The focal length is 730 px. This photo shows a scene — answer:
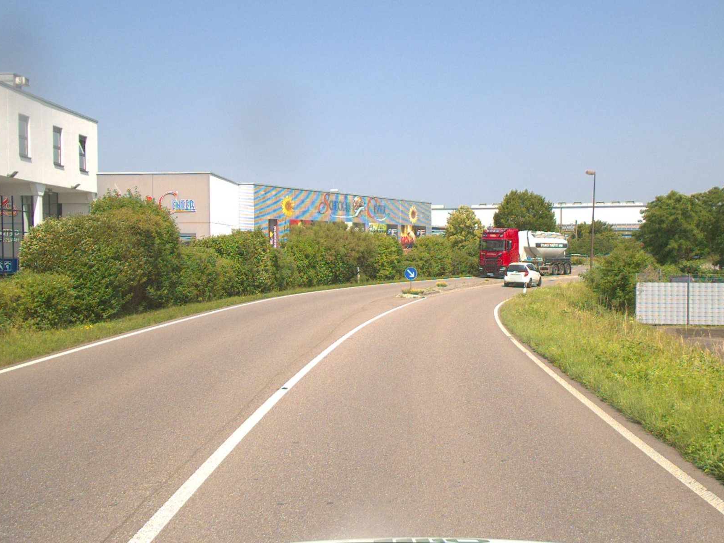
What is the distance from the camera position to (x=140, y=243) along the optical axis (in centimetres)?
1953

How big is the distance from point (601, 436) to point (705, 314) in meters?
32.7

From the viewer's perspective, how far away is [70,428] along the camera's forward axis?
6.89 meters

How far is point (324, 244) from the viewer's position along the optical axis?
136 ft

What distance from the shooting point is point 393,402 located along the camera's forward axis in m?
8.45

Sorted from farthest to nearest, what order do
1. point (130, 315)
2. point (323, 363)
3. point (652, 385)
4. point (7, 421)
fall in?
point (130, 315), point (323, 363), point (652, 385), point (7, 421)

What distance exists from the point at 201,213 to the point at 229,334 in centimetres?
3386

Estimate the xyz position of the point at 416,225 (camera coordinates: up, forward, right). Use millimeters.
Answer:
(4678, 77674, 5871)

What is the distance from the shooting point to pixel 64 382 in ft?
30.8

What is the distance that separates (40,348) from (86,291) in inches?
211

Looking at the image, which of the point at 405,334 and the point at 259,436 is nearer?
the point at 259,436

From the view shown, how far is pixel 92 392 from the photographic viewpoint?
8753 millimetres

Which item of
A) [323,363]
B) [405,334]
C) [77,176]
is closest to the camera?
[323,363]

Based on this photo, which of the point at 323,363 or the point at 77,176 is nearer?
the point at 323,363

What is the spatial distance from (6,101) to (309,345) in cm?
3117

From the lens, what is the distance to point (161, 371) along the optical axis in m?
10.4

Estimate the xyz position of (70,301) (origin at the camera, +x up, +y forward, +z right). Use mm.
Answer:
(-596, 15605, -6098)

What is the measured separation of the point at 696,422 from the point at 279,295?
2548 cm

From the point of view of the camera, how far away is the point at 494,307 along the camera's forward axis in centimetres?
2868

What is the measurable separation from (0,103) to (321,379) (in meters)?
34.2

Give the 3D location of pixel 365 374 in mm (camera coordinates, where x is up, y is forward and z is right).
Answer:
(-1422, 10549, 56)

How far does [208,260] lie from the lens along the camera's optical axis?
25671 mm
